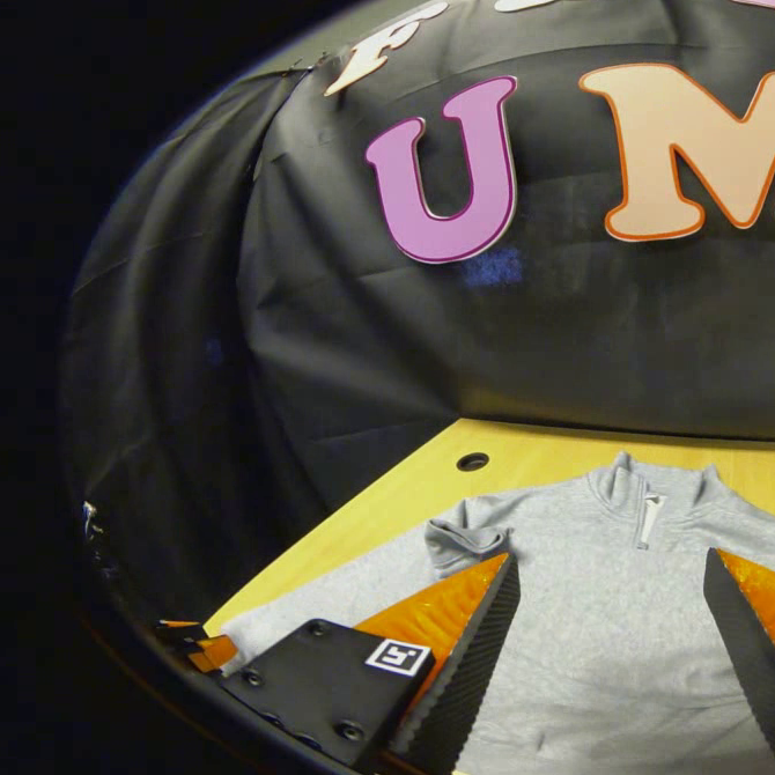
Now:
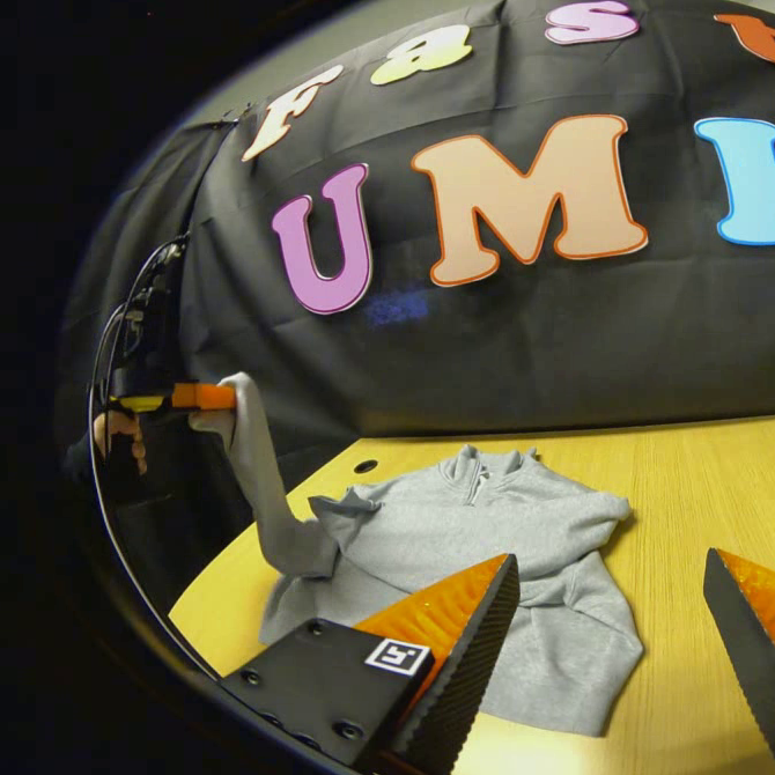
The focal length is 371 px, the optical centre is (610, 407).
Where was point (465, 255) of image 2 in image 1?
[657, 202]
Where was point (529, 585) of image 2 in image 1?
hidden
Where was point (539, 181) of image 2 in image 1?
[757, 130]
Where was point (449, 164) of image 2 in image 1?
[634, 90]
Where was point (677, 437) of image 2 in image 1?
out of view
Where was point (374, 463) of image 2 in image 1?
[483, 457]
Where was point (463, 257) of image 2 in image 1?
[654, 205]
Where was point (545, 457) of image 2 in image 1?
[727, 478]
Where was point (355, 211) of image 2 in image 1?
[495, 132]
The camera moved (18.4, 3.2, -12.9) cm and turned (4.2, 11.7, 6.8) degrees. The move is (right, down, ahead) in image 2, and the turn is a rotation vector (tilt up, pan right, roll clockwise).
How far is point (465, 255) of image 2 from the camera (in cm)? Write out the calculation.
Match in image 1: (657, 202)
Lens distortion: too large to triangulate
Depth by eye ≈ 53.8 cm
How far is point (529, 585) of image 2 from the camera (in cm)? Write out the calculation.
Match in image 1: hidden, so can't triangulate
Depth by eye ≈ 31.1 cm
